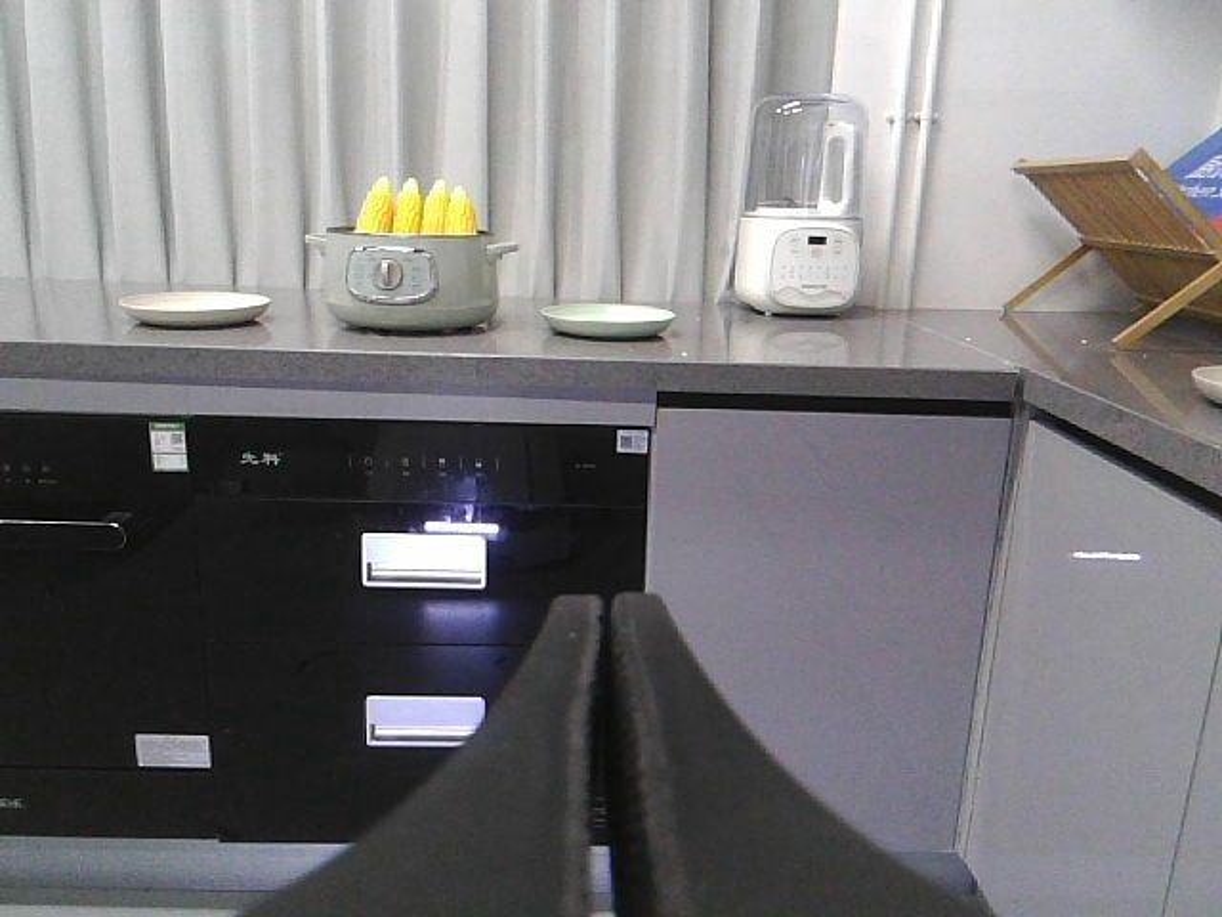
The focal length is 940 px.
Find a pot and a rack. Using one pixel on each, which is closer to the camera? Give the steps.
Pot: at (401, 281), depth ≈ 125.0 cm
Rack: at (1131, 214), depth ≈ 144.9 cm
Comparison: 125.0 < 144.9
Closer: pot
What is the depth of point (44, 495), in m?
1.22
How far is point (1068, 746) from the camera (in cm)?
107.4
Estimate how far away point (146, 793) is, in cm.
133.8
